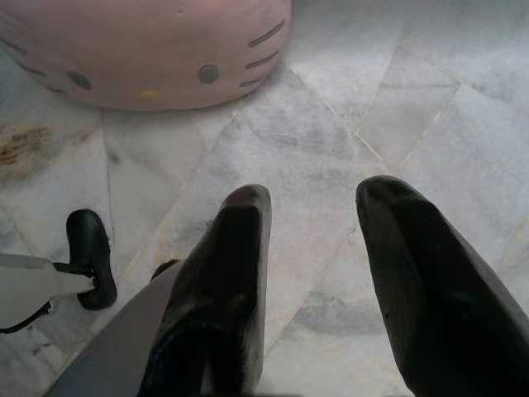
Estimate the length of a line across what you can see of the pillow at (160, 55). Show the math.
True size ≈ 40.3 cm
Edge pixels: (10, 55), (281, 55)
Size in pixels = 281 - 10 = 271 px
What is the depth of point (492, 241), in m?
0.636
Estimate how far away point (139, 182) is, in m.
0.637
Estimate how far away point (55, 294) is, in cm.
46.1
